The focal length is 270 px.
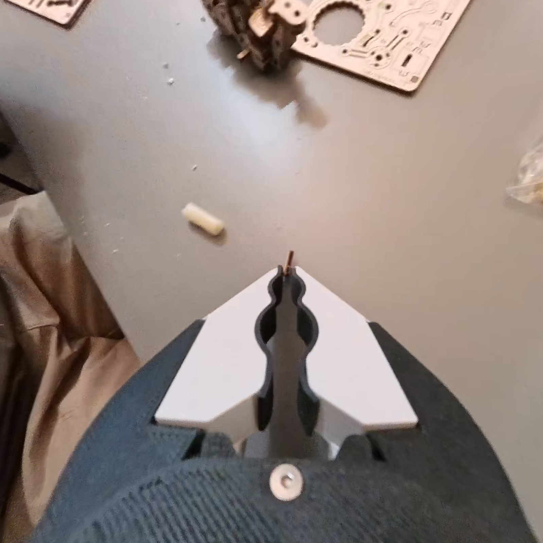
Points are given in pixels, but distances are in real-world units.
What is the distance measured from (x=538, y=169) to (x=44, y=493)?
1.432 feet

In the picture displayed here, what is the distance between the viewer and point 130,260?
0.186m

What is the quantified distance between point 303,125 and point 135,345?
17.3 cm

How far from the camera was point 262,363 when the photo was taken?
77 millimetres

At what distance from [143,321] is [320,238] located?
120 millimetres

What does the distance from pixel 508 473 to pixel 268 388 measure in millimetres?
132

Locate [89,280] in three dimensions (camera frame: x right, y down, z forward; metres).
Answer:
(-0.203, 0.013, 0.323)

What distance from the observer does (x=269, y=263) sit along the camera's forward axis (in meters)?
0.164

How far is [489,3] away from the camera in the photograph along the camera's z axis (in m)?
0.170

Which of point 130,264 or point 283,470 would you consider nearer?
point 283,470

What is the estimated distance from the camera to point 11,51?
25.9 centimetres

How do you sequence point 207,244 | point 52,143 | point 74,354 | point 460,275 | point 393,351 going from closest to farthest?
point 393,351, point 460,275, point 207,244, point 52,143, point 74,354

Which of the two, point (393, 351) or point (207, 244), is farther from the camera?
point (207, 244)

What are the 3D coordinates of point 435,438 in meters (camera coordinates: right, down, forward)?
(0.037, 0.037, 0.056)

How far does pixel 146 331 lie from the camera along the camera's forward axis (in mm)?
172

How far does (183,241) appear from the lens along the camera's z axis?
181mm

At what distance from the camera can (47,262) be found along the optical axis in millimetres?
319
